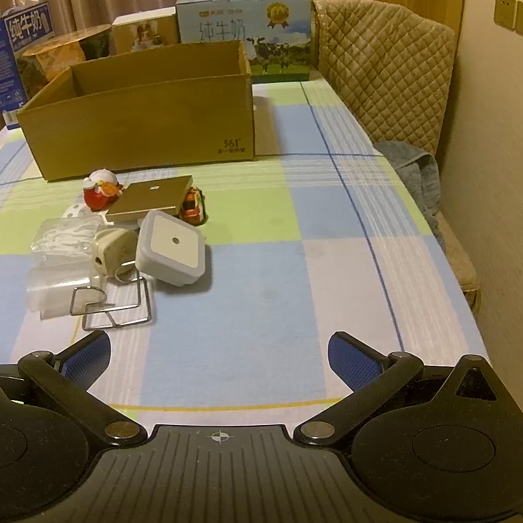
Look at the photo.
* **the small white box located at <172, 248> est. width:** 65 mm
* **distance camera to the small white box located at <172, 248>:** 295 mm
